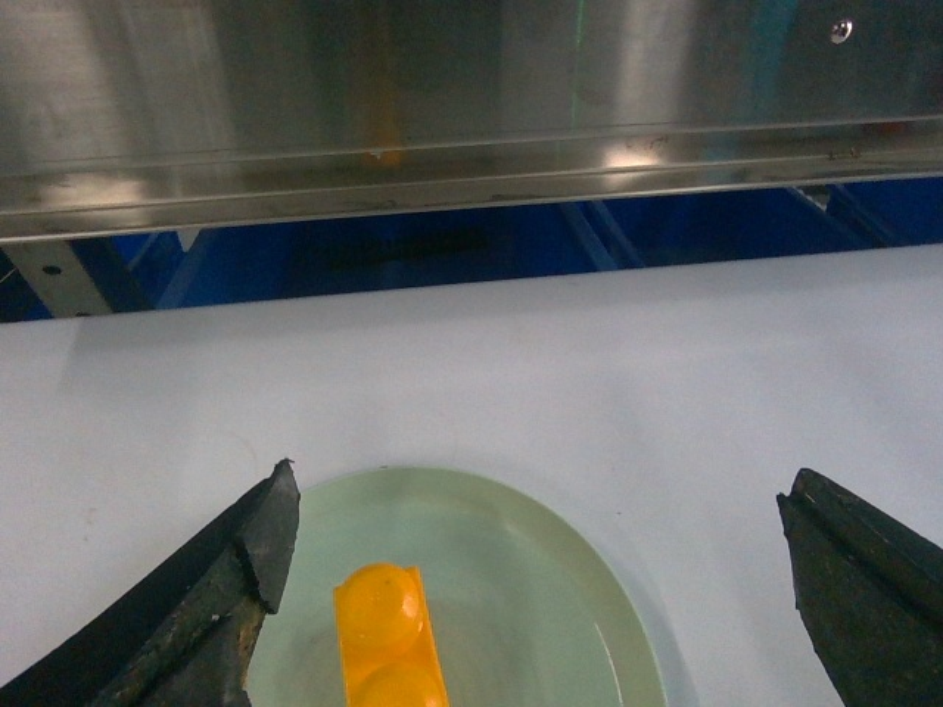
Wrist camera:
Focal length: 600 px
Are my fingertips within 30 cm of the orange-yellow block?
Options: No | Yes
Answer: Yes
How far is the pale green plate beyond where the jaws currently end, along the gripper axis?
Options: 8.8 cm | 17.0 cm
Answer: 8.8 cm
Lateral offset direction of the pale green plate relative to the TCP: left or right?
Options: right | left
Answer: right
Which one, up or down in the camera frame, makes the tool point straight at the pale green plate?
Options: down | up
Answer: down
